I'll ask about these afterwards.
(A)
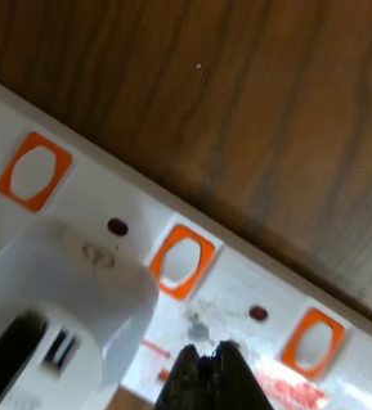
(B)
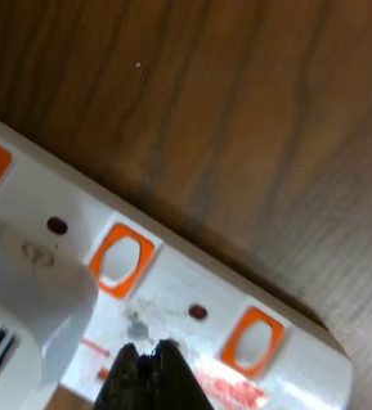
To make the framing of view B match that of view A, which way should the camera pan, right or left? left
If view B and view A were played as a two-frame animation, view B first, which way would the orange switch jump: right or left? right
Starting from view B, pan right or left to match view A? left
